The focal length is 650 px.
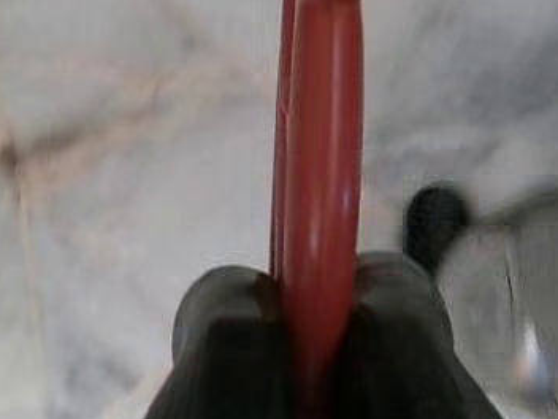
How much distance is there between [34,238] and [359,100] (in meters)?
0.59

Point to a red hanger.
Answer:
[327, 107]

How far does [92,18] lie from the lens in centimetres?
60.2

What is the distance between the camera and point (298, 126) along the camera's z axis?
7.2 cm

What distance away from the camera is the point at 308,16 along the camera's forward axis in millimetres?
70

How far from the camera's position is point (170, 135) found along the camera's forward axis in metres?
0.60

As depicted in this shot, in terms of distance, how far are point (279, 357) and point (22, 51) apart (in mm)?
615

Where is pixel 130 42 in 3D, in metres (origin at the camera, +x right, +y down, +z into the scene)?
(-0.139, -0.155, 0.602)

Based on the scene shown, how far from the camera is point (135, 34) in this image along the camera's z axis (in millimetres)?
601

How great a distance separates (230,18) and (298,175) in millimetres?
555

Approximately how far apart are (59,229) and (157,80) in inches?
6.70

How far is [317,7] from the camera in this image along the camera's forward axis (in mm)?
69

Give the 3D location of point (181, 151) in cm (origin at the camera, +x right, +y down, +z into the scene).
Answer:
(-9.2, -5.3, 60.1)

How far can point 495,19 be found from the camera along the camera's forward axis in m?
0.59

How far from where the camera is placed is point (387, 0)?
1.953 ft
